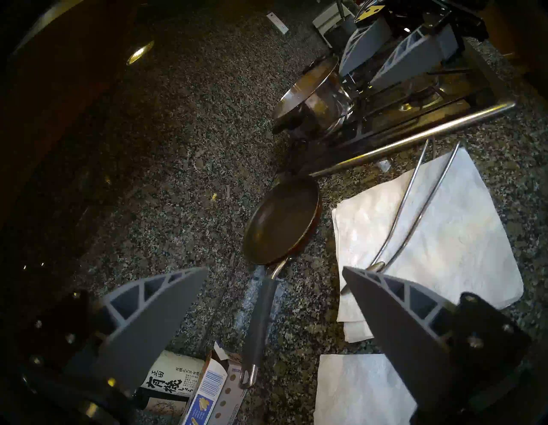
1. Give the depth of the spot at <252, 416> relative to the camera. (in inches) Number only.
9.7
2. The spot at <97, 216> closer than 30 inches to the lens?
Yes.
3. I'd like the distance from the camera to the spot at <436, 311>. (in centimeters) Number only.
6.1
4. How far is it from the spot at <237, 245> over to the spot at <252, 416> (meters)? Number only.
0.349
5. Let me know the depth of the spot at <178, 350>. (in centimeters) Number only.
39.2
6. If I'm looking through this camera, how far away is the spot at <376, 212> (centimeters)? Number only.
24.1
